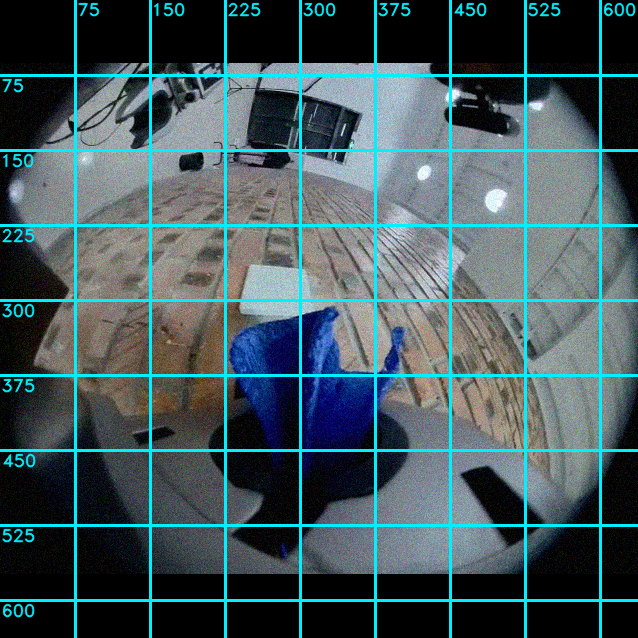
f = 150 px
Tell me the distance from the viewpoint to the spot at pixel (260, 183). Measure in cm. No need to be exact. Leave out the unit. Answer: 70
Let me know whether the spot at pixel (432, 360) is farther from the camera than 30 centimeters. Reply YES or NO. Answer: NO
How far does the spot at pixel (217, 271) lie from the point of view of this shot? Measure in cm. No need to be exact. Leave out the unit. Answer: 20
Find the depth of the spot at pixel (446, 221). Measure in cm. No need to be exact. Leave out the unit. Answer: 280
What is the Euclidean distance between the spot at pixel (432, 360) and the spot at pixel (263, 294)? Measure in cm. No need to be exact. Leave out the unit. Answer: 27
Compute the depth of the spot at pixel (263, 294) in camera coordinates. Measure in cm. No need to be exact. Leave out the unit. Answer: 19
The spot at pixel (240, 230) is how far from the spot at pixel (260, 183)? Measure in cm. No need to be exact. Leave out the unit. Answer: 75
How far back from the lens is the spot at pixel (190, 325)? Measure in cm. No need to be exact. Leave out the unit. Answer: 14
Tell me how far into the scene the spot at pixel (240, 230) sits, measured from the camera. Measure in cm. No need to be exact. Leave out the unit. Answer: 29
